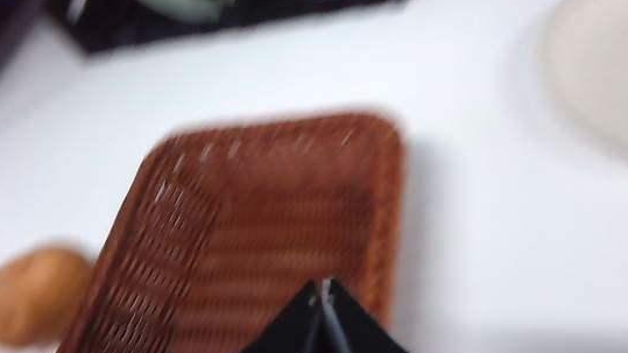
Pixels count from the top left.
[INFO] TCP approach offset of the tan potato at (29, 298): 7.9 inches
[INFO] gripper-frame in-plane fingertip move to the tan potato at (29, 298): Left: 7.8 inches, down: 4.9 inches
